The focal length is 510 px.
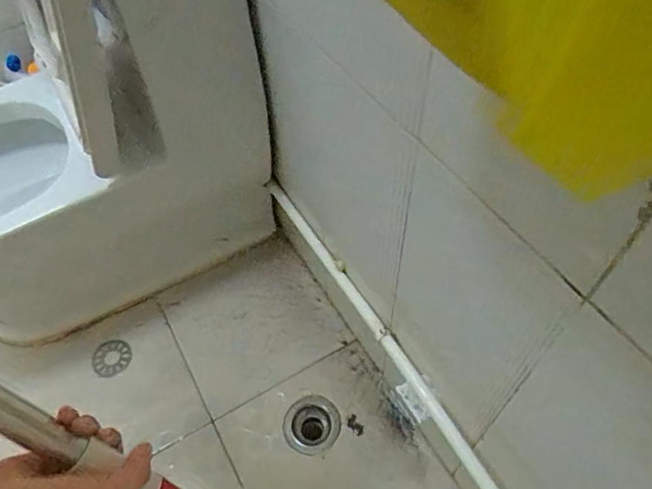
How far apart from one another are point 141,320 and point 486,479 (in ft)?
2.336

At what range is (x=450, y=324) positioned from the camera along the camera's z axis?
2.009ft

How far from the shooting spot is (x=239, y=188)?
1.021m

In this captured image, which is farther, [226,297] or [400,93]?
[226,297]

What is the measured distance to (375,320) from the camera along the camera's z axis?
32.52 inches

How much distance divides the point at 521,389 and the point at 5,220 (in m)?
0.765

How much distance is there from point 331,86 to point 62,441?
463mm

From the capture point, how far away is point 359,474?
88.2 cm

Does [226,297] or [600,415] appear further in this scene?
[226,297]

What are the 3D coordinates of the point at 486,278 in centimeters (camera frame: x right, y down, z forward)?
(15.4, 3.3, 50.2)

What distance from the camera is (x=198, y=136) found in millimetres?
965

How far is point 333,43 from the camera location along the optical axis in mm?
546

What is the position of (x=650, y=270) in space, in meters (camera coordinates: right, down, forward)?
(0.207, 0.017, 0.337)

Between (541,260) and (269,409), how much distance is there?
67.9 centimetres

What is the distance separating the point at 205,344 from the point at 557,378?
0.709 meters

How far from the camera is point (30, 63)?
3.913 ft

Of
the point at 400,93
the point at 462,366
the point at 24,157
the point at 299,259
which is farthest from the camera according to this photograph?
the point at 299,259

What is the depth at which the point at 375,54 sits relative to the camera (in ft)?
1.517

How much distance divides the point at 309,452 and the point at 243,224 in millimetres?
457

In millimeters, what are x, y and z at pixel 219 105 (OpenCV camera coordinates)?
(-191, -248, 909)

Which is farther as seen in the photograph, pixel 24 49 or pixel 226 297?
pixel 24 49

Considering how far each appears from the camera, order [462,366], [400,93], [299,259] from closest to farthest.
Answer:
[400,93]
[462,366]
[299,259]

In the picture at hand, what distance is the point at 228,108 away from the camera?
0.909 m
